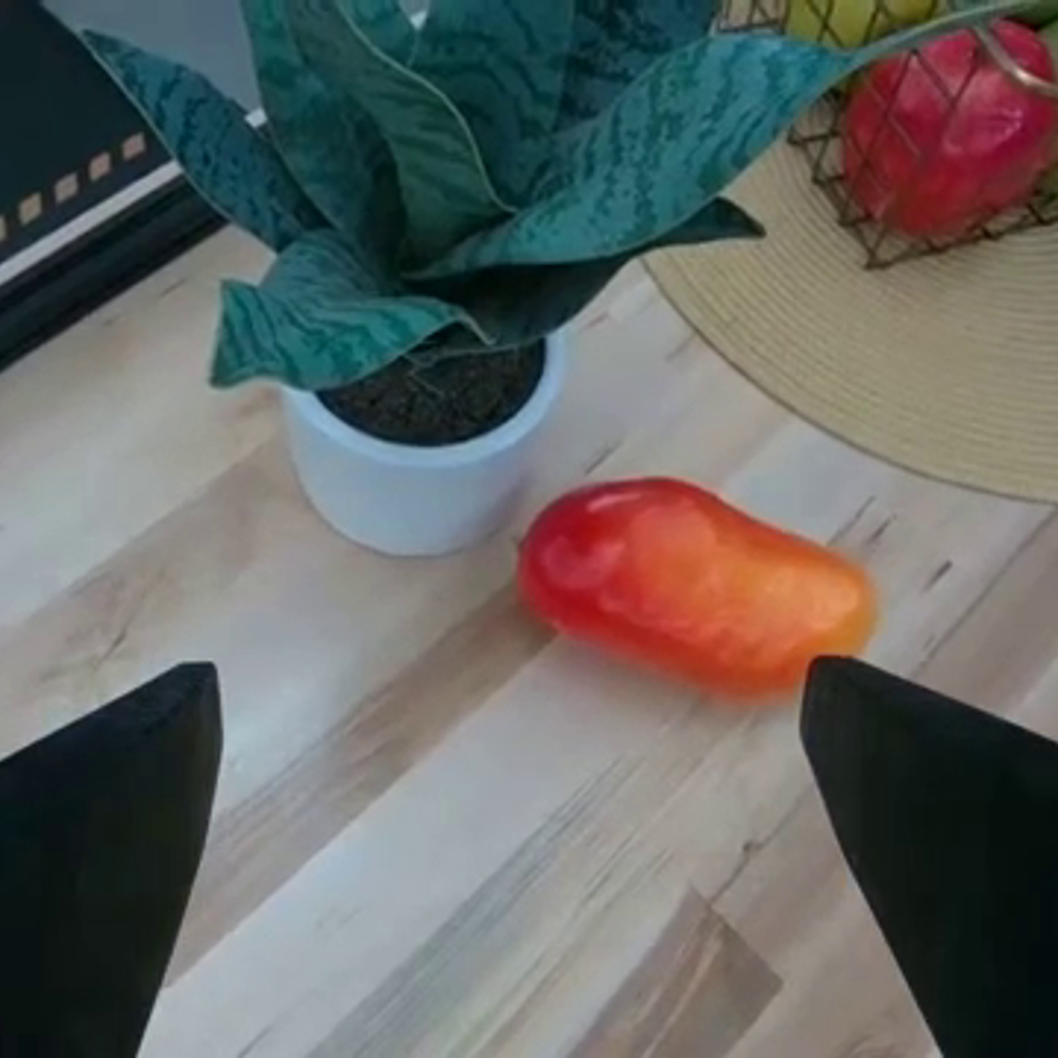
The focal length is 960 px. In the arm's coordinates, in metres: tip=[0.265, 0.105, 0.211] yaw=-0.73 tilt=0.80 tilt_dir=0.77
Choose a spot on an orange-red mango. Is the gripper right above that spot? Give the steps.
Orange-red mango: at (697, 577)
Spot straight below the gripper: (411, 890)
Gap right in the image ≈ 0.086 m
Gap up in the image ≈ 0.087 m
Image right, in the arm's axes = (cos(yaw), sin(yaw)) = (cos(-0.73), sin(-0.73)) = (0.745, -0.667)
Image up, in the arm's axes = (-sin(yaw), cos(yaw)) = (0.667, 0.745)
Move = gap right × image right + gap up × image up = 0.086 × (0.745, -0.667) + 0.087 × (0.667, 0.745) = (0.122, 0.007) m
Target = tip + move = (0.265, 0.105) + (0.122, 0.007) = (0.387, 0.112) m
Distance to move = √(0.122² + 0.007²) = 0.122 m
Lined up (within 0.02 m)? 0.122 ≥ 0.02, so no
